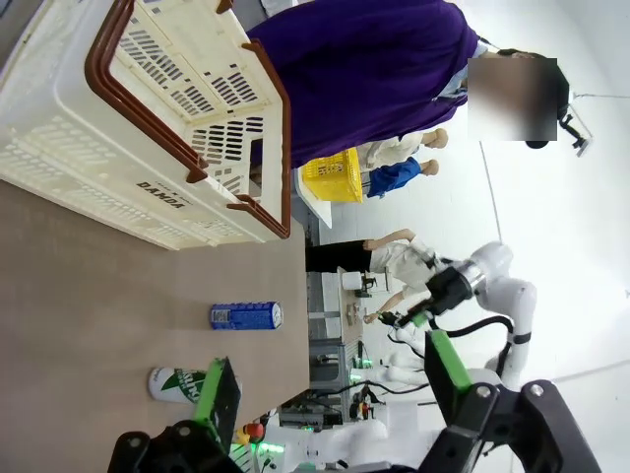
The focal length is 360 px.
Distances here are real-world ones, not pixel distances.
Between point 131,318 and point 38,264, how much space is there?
145 millimetres

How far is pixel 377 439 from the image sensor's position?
2.938 feet

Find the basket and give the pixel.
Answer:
[99,188]

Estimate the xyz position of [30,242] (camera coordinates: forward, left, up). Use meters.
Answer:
(0.253, 0.253, 0.001)

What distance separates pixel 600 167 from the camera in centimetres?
273.5

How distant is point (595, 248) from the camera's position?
8.944 feet

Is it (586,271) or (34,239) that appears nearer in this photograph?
(34,239)

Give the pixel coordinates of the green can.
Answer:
(178, 382)

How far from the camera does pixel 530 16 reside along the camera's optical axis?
3.042 metres

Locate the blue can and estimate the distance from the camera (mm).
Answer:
[247,315], 557 mm

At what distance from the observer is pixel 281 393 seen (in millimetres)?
817

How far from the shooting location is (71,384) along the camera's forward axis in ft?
0.899

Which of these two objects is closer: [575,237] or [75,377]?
[75,377]

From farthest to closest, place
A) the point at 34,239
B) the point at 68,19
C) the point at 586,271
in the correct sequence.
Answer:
the point at 586,271 > the point at 34,239 > the point at 68,19

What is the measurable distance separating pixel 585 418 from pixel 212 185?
419.3cm

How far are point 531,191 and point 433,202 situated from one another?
3.318ft

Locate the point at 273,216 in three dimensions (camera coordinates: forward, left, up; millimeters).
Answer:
(427, 43, 33)

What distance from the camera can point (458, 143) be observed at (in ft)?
10.724

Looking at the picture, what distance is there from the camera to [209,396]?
11.4 centimetres

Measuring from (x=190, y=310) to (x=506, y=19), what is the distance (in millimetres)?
4520
